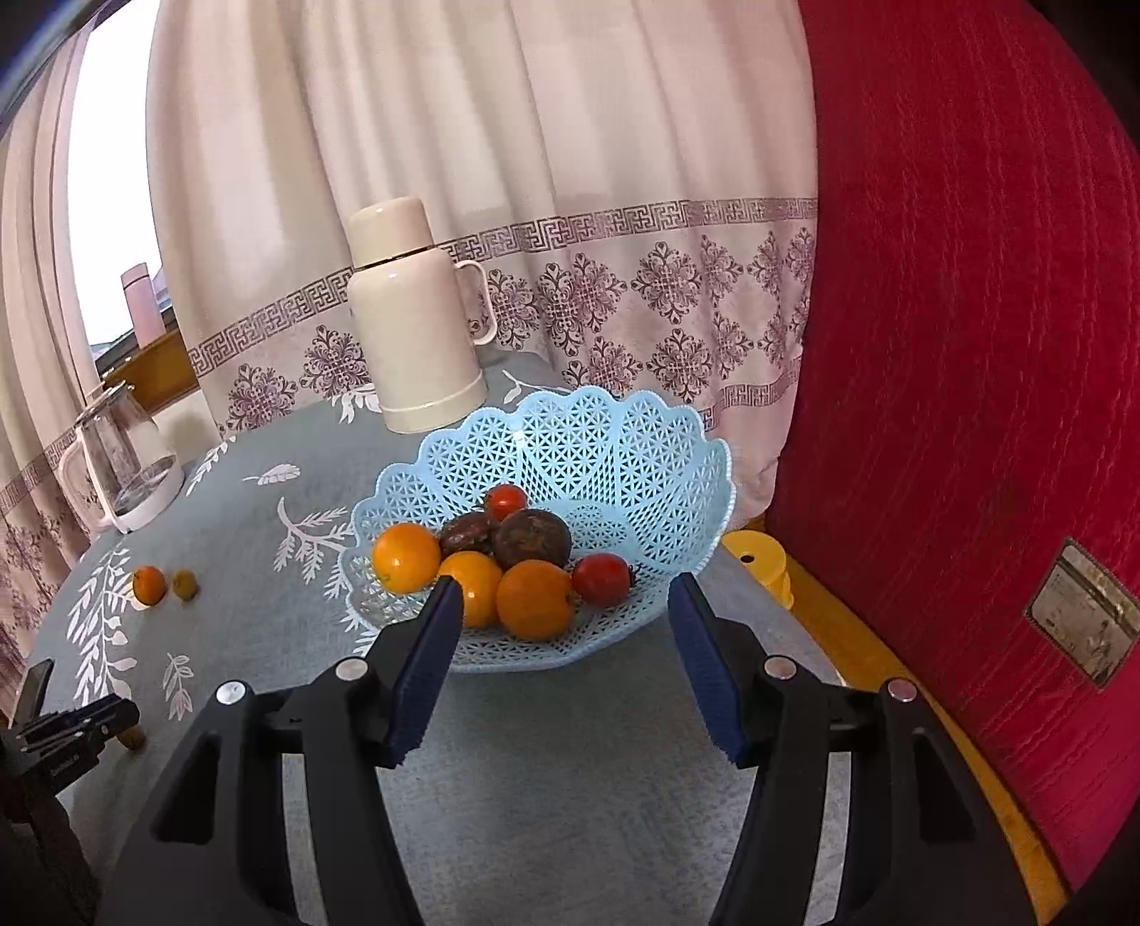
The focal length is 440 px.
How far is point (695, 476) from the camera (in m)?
0.24
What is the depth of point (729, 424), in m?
0.92
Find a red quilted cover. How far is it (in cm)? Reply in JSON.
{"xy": [920, 516], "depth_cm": 67.1}
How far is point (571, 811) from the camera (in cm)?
12.6
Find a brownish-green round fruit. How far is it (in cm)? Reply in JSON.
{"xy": [532, 532], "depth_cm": 23.3}
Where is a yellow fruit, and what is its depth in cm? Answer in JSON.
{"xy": [405, 554], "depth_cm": 21.2}
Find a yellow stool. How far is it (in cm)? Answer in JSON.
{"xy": [762, 554], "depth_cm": 96.3}
